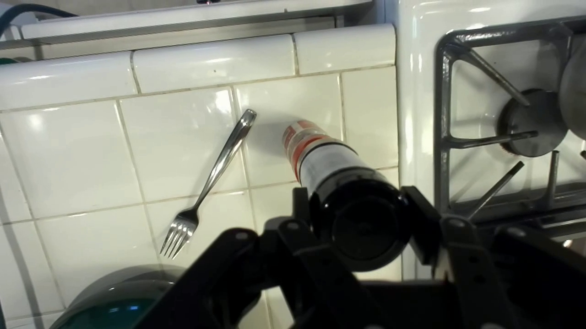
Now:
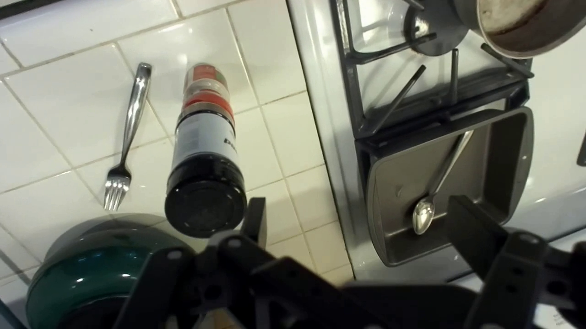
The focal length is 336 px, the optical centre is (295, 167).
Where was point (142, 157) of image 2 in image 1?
[215, 205]
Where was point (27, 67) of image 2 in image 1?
[144, 94]
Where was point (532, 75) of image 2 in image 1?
out of view
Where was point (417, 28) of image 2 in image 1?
[515, 126]
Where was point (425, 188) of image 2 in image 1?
hidden
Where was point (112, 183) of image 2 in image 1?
[177, 227]
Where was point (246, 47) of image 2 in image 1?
[349, 113]
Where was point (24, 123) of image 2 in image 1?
[118, 146]
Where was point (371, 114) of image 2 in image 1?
[456, 207]
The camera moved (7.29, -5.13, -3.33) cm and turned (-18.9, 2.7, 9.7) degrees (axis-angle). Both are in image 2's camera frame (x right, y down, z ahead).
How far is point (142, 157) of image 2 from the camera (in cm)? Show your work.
Match in image 1: (215, 205)
Lens distortion: small
Corrected for the turn = (215, 205) rotated by (18.9, -2.7, -9.7) degrees = (195, 108)
Shift in x = 195 − 142 = 53 px
Pixels from centre = 195 − 295 = -100 px
Depth = (focal length × move right − pixels from centre × move ahead) ÷ shift = (336 × 7.29 − (-100) × (-3.33)) ÷ 53 = (2449.44 − 333) ÷ 53 = 2116.44 ÷ 53 = 39.9 cm
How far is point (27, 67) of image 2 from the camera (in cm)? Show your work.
Match in image 1: (144, 94)
Lens distortion: small
Corrected for the turn = (144, 94) rotated by (18.9, -2.7, -9.7) degrees = (81, -5)
Shift in y = -5 − 67 = -72 px
Pixels from centre = -5 − 167 = -172 px
Depth = (focal length × move down − pixels from centre × move ahead) ÷ shift = (336 × (-5.13) − (-172) × (-3.33)) ÷ (-72) = (-1723.68 − 572.76) ÷ (-72) = -2296.44 ÷ (-72) = 31.9 cm
